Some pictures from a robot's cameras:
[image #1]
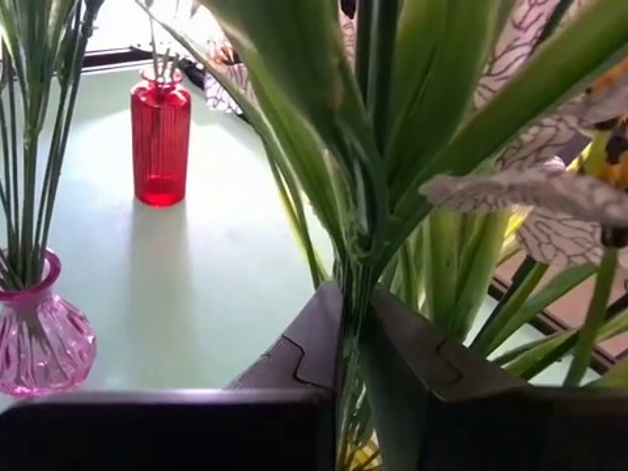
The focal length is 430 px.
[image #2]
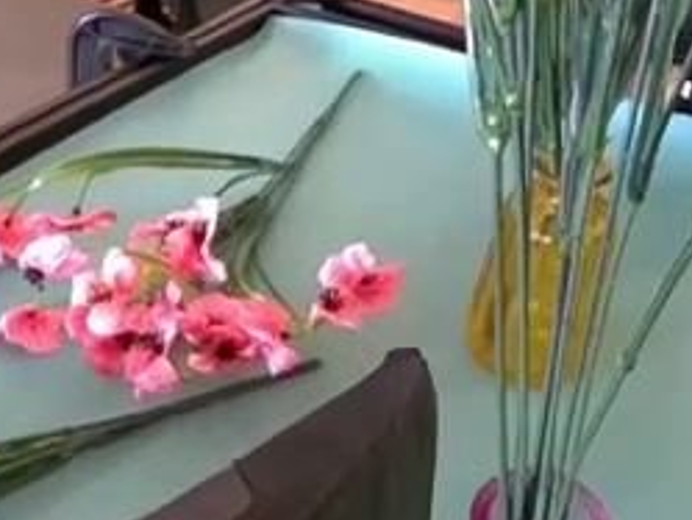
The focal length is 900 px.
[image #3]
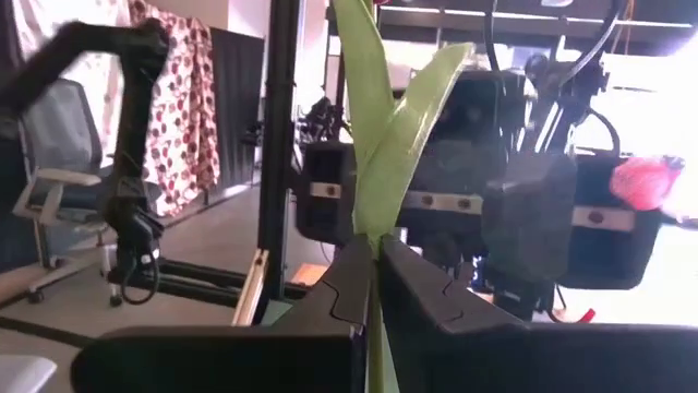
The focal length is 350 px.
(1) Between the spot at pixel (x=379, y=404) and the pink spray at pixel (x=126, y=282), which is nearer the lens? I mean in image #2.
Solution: It's the spot at pixel (x=379, y=404).
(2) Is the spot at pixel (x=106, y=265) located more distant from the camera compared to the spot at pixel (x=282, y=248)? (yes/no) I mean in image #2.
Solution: no
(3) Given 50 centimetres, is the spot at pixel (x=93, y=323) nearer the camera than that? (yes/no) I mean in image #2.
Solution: yes
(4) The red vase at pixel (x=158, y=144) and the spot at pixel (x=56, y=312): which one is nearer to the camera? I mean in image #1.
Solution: The spot at pixel (x=56, y=312), I think.
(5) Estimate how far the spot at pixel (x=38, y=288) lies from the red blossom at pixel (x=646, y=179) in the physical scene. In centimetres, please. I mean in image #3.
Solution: About 244.6 centimetres, straight-line.
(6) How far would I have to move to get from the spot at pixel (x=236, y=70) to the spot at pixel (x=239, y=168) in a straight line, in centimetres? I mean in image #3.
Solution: I'd say 102.9 centimetres.
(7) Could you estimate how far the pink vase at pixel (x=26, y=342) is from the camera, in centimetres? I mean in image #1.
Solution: Looks like 25.1 centimetres.
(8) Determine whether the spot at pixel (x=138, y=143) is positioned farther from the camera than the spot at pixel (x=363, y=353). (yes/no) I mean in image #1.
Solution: yes
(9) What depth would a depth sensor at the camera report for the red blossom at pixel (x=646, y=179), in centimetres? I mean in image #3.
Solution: Its depth is about 14.3 centimetres.
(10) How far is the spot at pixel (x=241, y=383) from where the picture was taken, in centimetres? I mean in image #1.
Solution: It's roughly 5.9 centimetres from the lens.
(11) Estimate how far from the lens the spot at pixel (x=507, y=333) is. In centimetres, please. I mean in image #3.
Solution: Its depth is about 3.7 centimetres.
